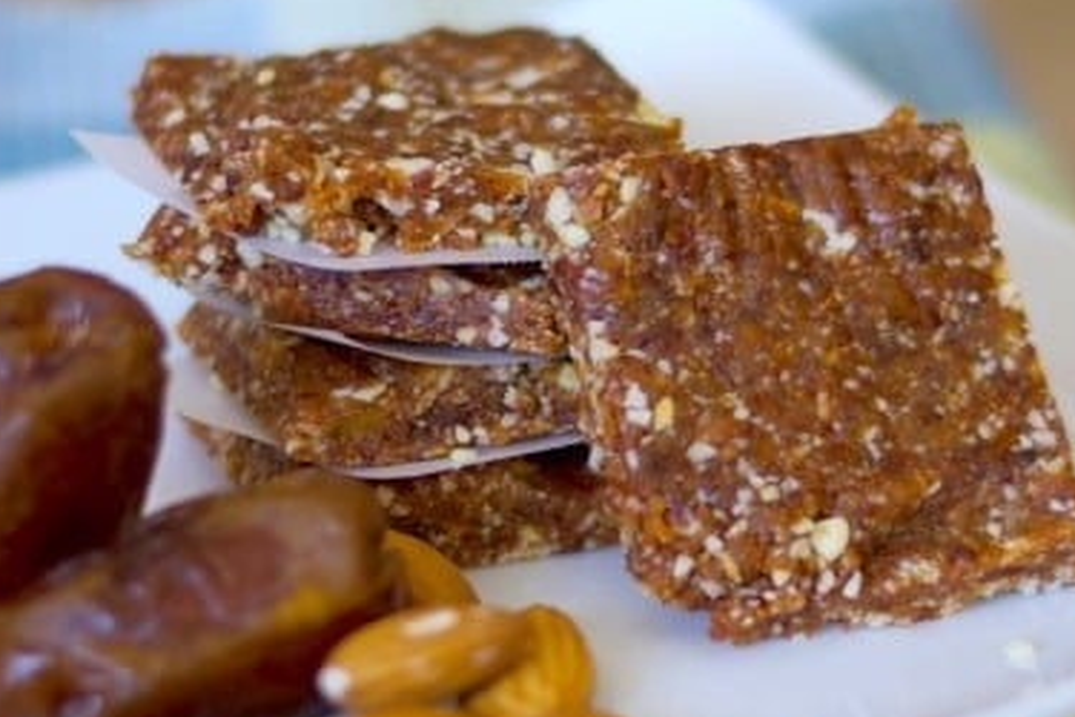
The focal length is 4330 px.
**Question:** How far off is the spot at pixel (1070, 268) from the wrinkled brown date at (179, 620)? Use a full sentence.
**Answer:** Between the wrinkled brown date at (179, 620) and the spot at pixel (1070, 268), the distance is 14.1 cm.

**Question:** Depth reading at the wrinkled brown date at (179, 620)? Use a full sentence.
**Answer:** The wrinkled brown date at (179, 620) is at a depth of 41.5 cm.

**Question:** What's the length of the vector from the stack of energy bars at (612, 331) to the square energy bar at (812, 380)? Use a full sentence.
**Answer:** The distance from the stack of energy bars at (612, 331) to the square energy bar at (812, 380) is 2.2 cm.

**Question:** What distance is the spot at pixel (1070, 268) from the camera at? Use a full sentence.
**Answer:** From the lens, the spot at pixel (1070, 268) is about 51.4 cm away.

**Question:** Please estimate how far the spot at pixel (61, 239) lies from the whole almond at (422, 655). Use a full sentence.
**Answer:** Measured point to point, the spot at pixel (61, 239) and the whole almond at (422, 655) are 11.7 cm apart.

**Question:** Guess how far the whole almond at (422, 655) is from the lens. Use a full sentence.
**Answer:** In this image, the depth of the whole almond at (422, 655) is roughly 42.1 cm.

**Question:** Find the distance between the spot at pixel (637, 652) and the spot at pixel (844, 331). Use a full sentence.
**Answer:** The spot at pixel (844, 331) lies at a distance from the spot at pixel (637, 652) of about 4.1 cm.

